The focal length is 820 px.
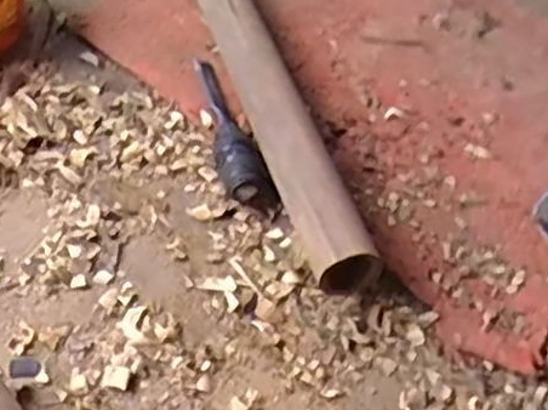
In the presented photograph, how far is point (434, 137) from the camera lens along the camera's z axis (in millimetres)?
830

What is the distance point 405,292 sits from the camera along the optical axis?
0.711 metres

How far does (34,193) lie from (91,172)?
0.058 meters

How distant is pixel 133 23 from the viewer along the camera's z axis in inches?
35.41

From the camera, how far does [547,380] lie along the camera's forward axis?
2.203ft

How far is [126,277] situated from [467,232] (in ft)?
1.013

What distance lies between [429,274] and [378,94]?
234 millimetres

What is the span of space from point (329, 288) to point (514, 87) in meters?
0.333

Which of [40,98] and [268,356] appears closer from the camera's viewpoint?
[268,356]

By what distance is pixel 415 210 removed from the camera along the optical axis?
30.37 inches

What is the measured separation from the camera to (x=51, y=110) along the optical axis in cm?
81.6

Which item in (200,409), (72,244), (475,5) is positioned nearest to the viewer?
(200,409)

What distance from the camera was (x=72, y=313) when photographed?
0.673 metres

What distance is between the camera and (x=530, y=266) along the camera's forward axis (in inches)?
28.97

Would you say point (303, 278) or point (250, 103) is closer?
point (303, 278)

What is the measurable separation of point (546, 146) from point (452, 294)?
0.196 m

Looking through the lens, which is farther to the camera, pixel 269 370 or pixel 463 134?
pixel 463 134

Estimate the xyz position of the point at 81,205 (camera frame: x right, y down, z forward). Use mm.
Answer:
(-177, 0, 744)

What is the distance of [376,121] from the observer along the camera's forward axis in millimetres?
842

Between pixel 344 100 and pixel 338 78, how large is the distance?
37mm

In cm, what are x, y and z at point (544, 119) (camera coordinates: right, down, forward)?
(26.4, -8.3, 83.1)

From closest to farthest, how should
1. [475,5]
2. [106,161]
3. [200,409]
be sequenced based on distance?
1. [200,409]
2. [106,161]
3. [475,5]

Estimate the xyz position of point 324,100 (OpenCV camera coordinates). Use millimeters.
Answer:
(51, -107, 849)
